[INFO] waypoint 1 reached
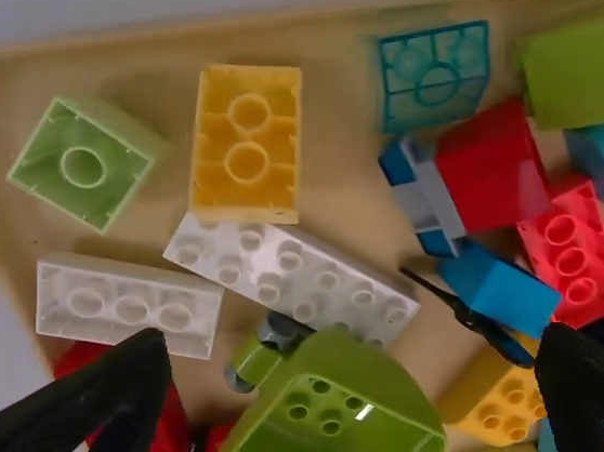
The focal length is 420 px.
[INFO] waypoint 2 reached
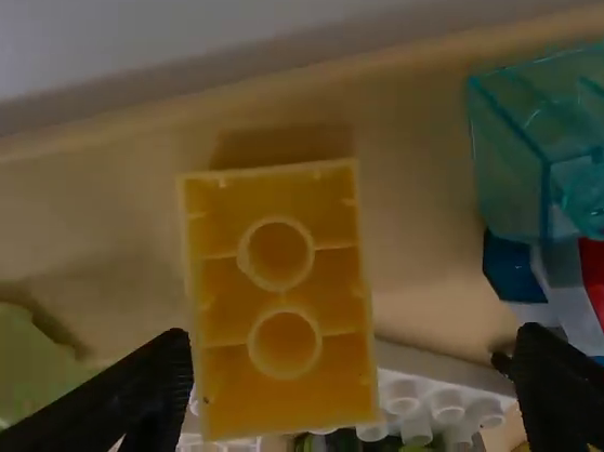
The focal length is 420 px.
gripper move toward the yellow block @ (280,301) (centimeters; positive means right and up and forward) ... (-1.4, 2.1, -0.8)
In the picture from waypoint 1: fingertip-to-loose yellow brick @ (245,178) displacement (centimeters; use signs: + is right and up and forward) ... (-3.3, 2.1, 4.8)
